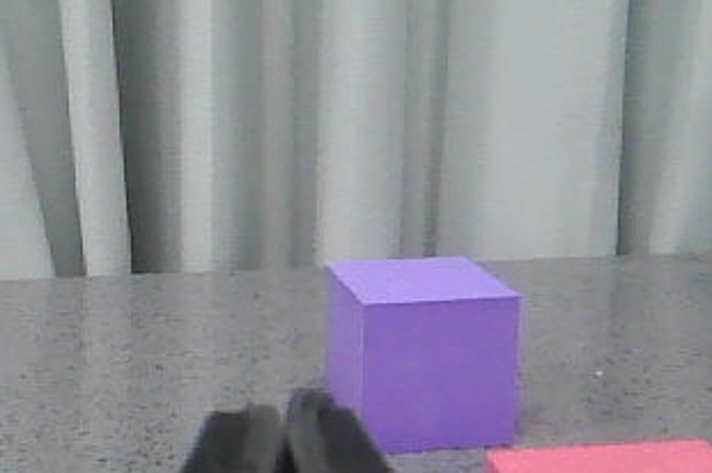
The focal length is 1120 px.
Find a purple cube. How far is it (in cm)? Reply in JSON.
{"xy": [421, 329], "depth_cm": 41.5}
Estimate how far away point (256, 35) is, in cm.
69.0
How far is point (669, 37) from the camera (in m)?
0.706
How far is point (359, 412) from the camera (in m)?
0.422
